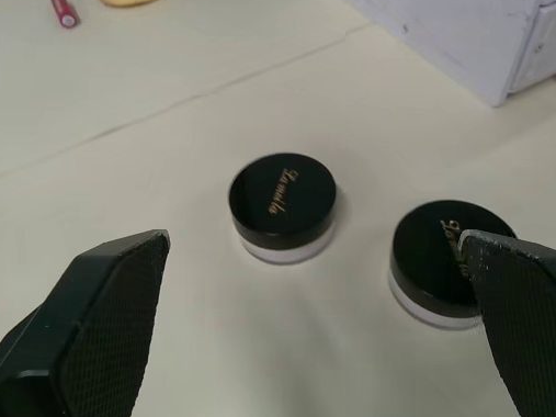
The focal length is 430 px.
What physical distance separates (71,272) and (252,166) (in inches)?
6.19

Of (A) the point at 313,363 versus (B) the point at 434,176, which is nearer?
(A) the point at 313,363

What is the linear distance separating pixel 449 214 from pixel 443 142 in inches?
3.09

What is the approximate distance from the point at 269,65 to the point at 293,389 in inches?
9.33

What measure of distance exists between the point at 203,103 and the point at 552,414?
0.276m

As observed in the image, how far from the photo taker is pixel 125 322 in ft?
0.241

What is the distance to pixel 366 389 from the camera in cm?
16.8

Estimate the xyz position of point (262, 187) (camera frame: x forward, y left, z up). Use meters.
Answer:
(0.214, 0.008, 0.011)

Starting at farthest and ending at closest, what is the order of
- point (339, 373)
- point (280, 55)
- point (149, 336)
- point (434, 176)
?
point (280, 55), point (434, 176), point (339, 373), point (149, 336)

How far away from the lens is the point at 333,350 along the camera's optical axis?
0.594ft

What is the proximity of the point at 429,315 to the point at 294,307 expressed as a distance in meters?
0.058

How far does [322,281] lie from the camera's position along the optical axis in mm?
204

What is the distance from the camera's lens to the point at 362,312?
7.52 inches

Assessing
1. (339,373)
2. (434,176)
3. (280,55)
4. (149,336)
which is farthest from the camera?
(280,55)

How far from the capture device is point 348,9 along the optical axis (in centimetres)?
36.0

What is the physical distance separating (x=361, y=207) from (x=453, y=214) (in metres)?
0.053

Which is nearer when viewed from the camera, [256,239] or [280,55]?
[256,239]

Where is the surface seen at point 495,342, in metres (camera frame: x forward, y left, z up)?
(0.087, -0.044, -0.027)

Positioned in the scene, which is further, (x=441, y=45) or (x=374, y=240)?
(x=441, y=45)

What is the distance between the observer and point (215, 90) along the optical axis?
1.029 feet

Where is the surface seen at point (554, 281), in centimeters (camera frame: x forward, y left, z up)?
(7.0, -4.5, -1.2)

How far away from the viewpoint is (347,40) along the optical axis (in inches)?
13.10

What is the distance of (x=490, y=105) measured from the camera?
0.263m
